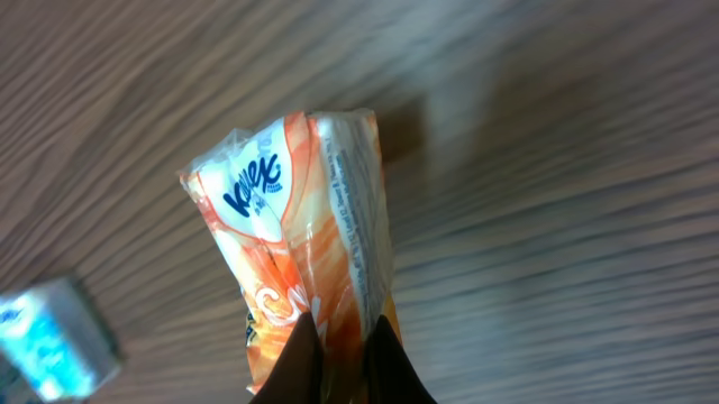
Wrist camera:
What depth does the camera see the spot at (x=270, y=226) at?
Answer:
8.2 centimeters
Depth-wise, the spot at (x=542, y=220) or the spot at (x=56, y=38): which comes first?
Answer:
The spot at (x=542, y=220)
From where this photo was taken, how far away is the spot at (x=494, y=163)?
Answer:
13.3 centimeters
